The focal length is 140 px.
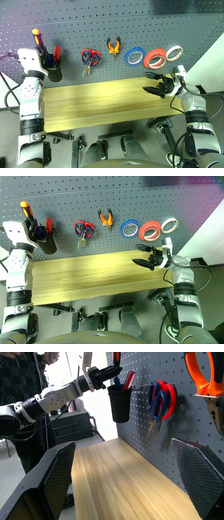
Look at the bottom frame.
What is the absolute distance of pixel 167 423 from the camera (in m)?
0.367

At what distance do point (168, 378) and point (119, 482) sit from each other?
1.074ft

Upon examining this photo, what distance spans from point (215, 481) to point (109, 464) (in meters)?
0.512

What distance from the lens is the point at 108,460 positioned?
59.4 cm

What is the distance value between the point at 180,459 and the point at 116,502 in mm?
335

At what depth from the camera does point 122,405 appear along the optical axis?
1.440ft

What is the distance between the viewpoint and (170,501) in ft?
1.170

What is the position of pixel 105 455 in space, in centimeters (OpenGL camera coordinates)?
(-2.7, -8.6, -64.3)

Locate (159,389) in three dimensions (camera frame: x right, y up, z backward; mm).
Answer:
(107, 105, -321)

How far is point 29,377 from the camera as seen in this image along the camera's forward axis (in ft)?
2.792

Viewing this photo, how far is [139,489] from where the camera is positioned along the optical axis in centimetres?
41.5

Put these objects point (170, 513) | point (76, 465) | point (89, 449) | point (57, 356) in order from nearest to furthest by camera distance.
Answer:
point (170, 513) → point (76, 465) → point (89, 449) → point (57, 356)

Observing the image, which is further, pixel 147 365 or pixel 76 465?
pixel 76 465

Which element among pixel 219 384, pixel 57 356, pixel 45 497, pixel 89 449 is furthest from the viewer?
pixel 57 356

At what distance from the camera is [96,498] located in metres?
0.408

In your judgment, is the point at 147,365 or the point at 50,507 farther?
the point at 147,365

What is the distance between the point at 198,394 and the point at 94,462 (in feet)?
1.530

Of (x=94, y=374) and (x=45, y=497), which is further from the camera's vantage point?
(x=94, y=374)

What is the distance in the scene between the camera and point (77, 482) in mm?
493

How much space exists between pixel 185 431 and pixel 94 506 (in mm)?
300

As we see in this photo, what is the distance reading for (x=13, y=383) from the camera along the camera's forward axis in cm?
80.3

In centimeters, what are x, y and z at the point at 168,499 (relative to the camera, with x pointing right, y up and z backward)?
(14.4, -16.4, -36.3)

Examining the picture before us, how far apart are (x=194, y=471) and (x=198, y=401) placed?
240 millimetres
